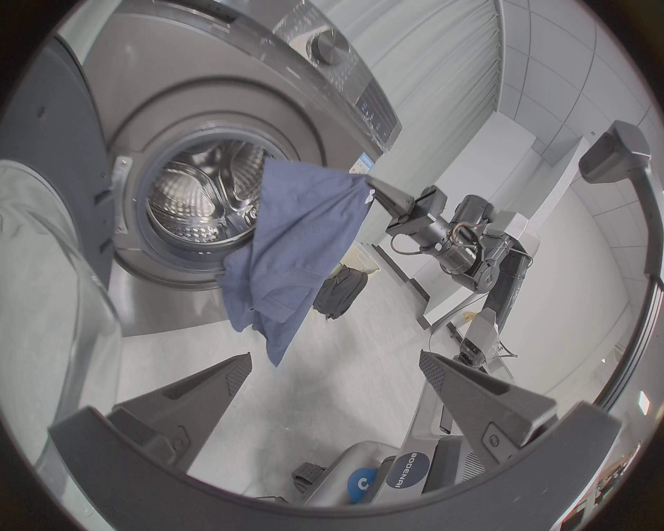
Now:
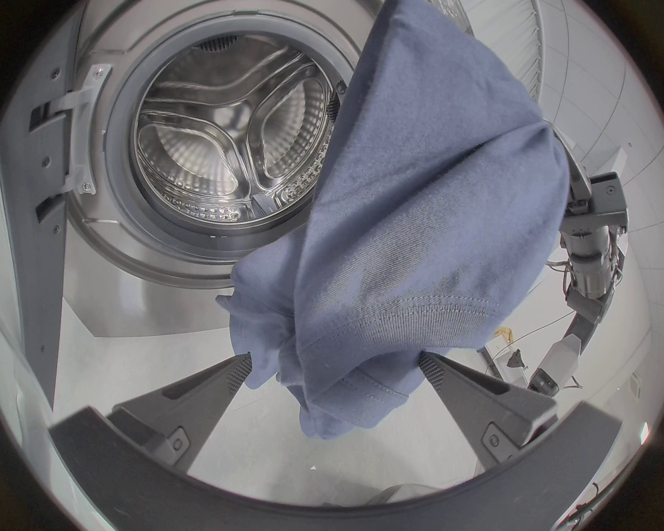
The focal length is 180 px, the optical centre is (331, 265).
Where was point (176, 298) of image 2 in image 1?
[176, 299]
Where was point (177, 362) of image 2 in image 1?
[176, 353]
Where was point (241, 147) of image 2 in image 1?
[215, 180]
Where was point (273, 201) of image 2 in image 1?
[243, 219]
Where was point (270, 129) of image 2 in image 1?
[236, 163]
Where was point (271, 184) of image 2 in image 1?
[241, 205]
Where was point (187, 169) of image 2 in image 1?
[175, 200]
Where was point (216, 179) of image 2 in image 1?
[196, 204]
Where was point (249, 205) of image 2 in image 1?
[224, 223]
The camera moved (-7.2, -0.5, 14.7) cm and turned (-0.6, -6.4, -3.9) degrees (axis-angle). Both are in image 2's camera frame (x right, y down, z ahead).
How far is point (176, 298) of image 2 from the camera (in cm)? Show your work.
Same point in image 1: (176, 299)
Lens distortion: too large to triangulate
Depth by eye ~ 27.5 cm
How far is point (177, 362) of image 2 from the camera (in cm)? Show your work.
Same point in image 1: (176, 353)
Lens distortion: too large to triangulate
Depth by eye ~ 33.2 cm
